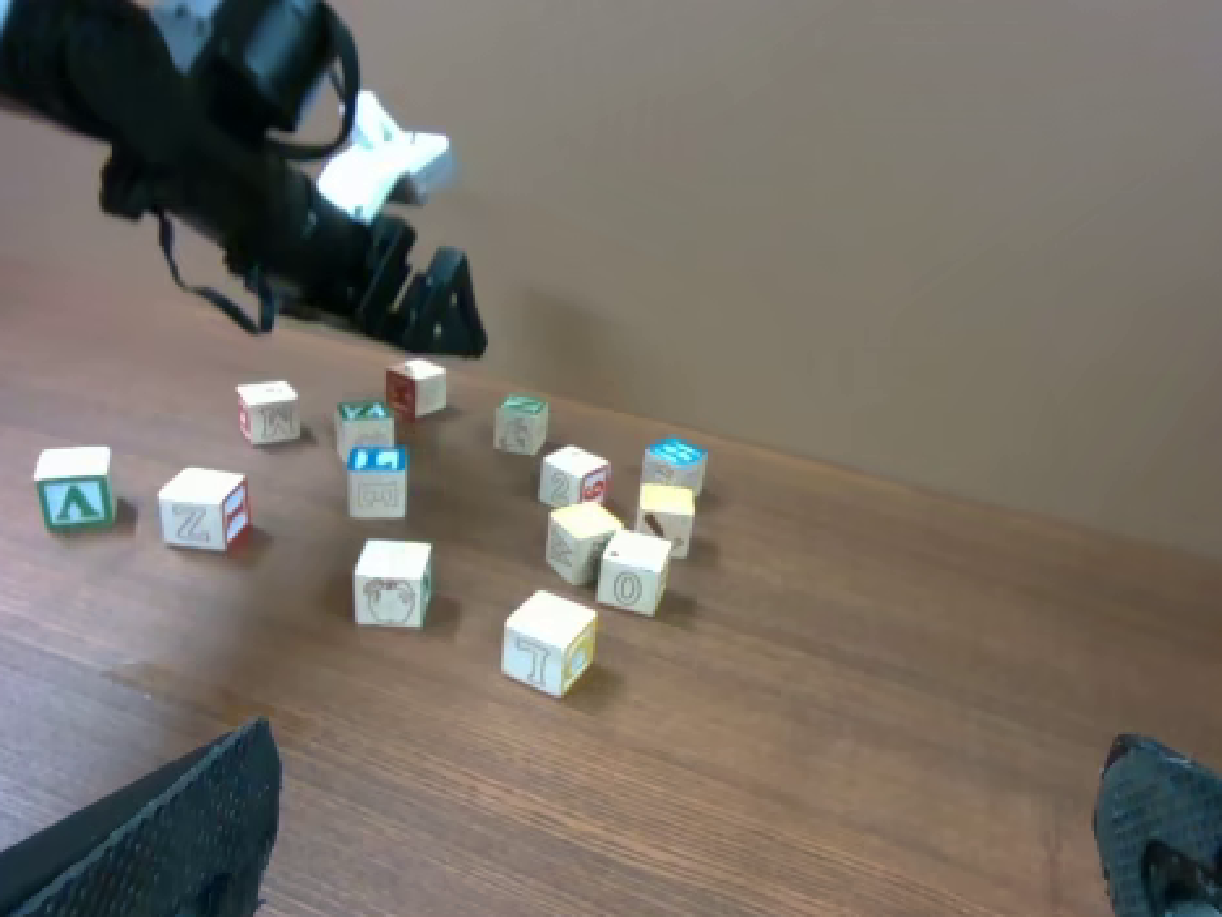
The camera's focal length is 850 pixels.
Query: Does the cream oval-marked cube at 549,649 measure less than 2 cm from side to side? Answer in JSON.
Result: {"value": false}
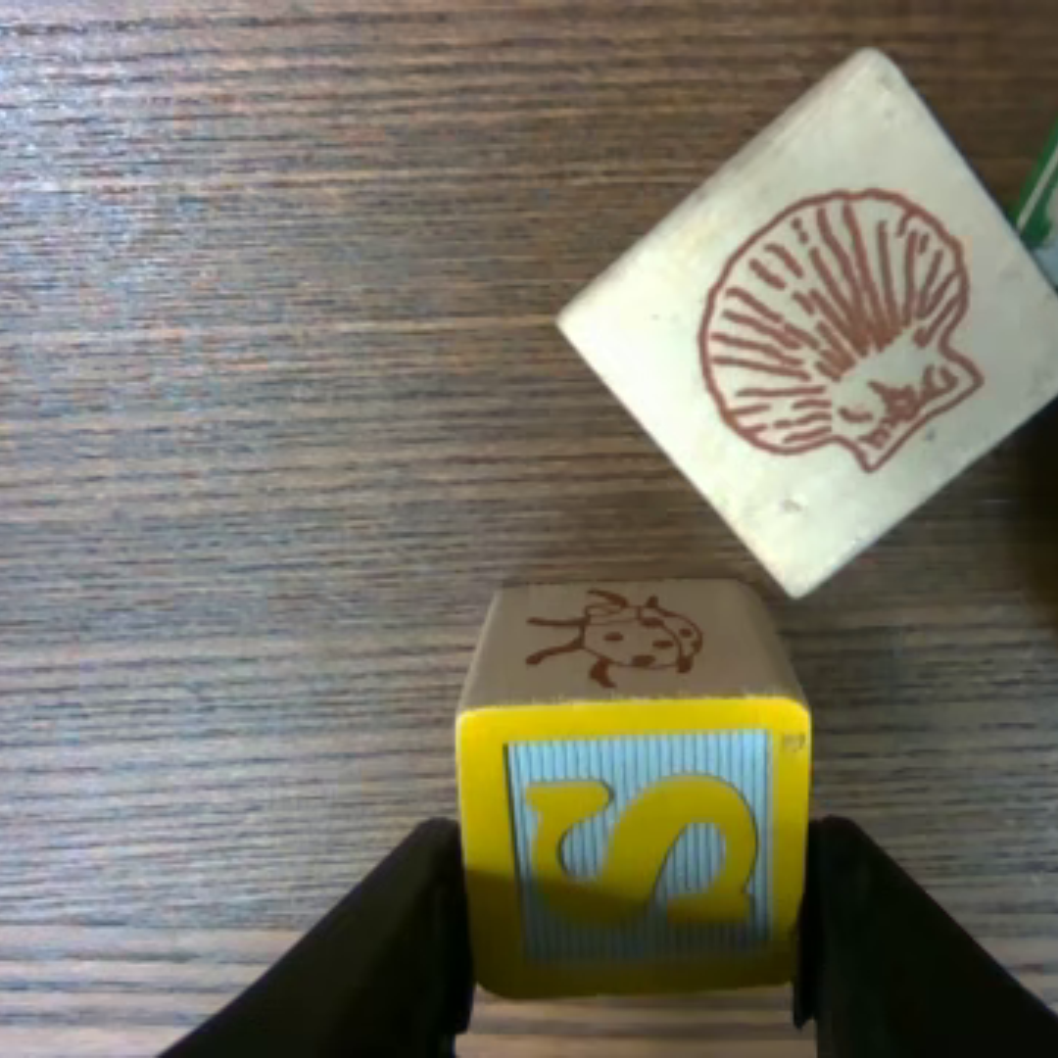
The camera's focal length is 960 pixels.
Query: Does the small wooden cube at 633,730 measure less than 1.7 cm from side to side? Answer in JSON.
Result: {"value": false}
